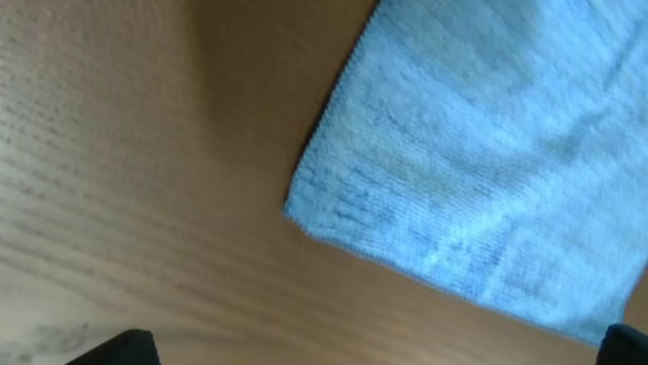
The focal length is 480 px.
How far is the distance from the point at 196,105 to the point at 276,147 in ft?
0.126

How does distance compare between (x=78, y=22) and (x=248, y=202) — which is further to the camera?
(x=248, y=202)

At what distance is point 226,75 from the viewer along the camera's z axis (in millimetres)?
198

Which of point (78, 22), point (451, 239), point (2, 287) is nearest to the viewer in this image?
point (78, 22)

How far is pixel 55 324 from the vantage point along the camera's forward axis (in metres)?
0.208

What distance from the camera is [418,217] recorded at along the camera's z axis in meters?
0.257

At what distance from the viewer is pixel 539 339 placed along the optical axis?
0.337 m

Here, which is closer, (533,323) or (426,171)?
(426,171)

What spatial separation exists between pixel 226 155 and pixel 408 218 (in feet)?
0.339

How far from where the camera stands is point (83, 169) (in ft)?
0.630

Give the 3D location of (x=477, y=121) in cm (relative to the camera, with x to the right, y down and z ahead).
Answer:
(8.3, -3.3, 25.0)

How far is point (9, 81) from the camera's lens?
6.85 inches

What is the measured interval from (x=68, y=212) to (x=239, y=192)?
0.066 m

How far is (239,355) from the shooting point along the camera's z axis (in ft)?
0.809

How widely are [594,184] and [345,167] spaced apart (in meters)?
0.184

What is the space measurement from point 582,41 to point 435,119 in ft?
0.336

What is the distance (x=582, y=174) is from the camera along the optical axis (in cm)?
29.4

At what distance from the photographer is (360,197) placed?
0.239 meters

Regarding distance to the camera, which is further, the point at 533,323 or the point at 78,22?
the point at 533,323

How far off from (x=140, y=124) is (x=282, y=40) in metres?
0.065

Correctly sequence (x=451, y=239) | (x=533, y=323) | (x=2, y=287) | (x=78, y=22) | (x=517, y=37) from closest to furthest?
1. (x=78, y=22)
2. (x=2, y=287)
3. (x=517, y=37)
4. (x=451, y=239)
5. (x=533, y=323)

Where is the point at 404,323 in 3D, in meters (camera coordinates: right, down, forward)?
(0.048, 0.084, 0.281)

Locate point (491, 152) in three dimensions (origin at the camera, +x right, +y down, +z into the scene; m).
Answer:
(0.094, -0.017, 0.261)
